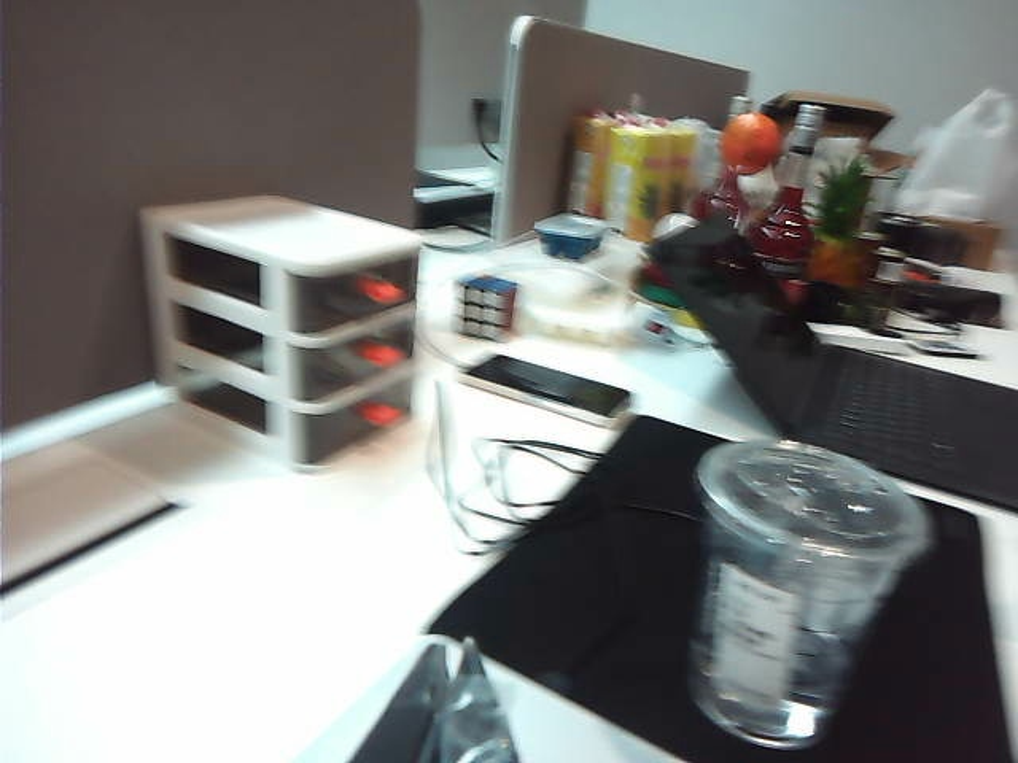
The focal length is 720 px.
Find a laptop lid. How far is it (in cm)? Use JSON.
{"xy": [711, 269], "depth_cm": 71.3}
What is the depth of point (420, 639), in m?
0.39
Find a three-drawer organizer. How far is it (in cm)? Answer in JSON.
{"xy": [280, 298], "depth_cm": 47.2}
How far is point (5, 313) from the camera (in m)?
0.46
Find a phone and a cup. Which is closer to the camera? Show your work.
Phone: at (598, 404), depth ≈ 66.5 cm
Cup: at (812, 533), depth ≈ 29.1 cm
Depths: 29.1 < 66.5
Answer: cup
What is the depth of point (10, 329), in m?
0.47
